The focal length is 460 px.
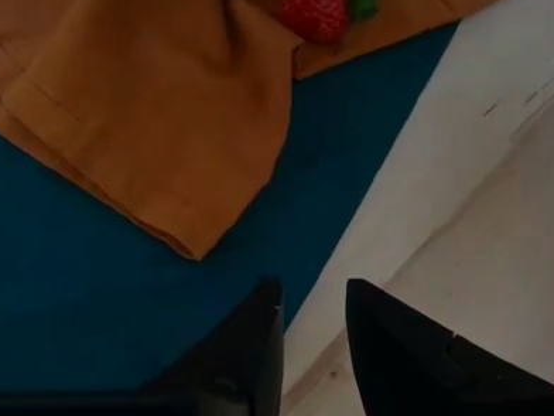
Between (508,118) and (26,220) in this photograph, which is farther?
(508,118)

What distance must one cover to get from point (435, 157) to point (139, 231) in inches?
5.51

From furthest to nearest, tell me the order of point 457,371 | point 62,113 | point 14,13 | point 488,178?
point 488,178, point 14,13, point 62,113, point 457,371

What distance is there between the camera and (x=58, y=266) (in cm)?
17.9

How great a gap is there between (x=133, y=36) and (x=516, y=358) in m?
0.217

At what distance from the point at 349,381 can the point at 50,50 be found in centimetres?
18.0

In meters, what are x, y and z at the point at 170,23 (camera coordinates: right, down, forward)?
(-0.045, -0.077, 0.194)

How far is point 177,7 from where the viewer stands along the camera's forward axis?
19.4 centimetres

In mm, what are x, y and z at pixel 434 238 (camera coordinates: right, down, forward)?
(72, 14, 210)

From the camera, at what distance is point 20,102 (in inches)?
6.93

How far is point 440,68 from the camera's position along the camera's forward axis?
0.230 metres

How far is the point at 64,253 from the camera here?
7.10 inches

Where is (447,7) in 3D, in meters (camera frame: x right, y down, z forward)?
(0.086, -0.101, 0.233)

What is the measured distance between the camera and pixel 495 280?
0.210m

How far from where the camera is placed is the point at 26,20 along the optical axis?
0.650 ft

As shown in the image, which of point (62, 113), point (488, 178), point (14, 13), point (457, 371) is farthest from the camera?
point (488, 178)

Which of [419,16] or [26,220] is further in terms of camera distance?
[419,16]

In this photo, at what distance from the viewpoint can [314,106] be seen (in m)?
0.212

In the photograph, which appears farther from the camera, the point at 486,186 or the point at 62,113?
the point at 486,186

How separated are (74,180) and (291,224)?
9.1cm

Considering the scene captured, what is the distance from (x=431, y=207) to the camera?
0.699 feet

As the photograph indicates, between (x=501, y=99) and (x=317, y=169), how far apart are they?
10.5 cm

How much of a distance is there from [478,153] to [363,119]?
60 mm
